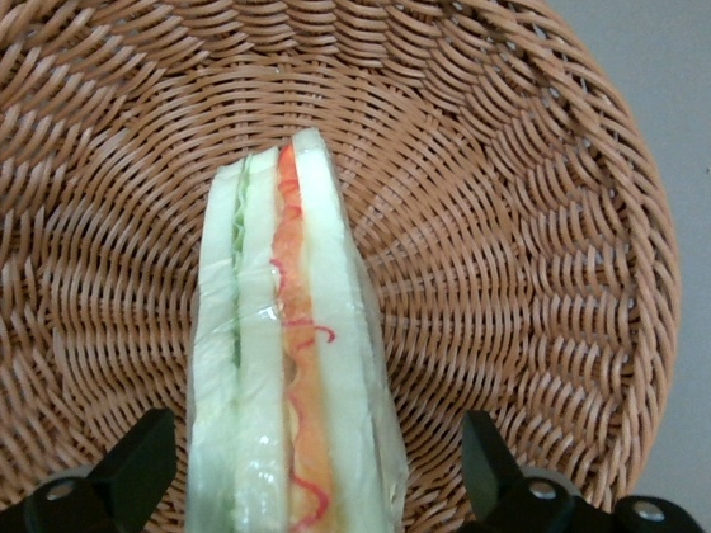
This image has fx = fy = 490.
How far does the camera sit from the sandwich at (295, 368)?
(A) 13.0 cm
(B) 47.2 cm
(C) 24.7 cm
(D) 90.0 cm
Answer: A
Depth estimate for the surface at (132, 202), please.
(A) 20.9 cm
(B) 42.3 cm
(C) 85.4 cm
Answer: A
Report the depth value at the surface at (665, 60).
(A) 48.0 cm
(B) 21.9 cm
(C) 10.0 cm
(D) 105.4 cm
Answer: B
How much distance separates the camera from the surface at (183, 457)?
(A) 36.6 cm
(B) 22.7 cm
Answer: B
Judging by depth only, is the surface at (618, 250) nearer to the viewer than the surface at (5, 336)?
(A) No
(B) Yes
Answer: B
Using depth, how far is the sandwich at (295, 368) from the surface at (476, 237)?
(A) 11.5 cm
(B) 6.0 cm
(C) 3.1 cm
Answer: A
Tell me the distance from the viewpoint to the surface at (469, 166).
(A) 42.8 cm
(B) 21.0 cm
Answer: B
